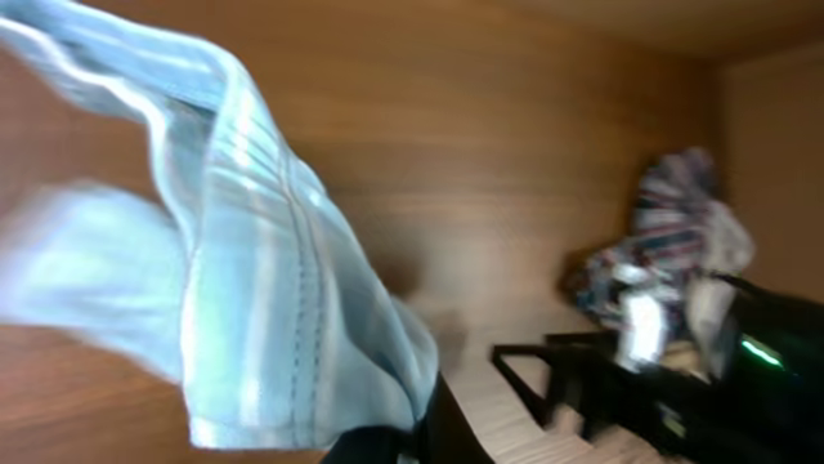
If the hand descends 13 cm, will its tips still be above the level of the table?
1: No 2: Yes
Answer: 2
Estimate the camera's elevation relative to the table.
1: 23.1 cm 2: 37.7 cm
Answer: 2
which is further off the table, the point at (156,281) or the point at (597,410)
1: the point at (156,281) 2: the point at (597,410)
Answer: 2
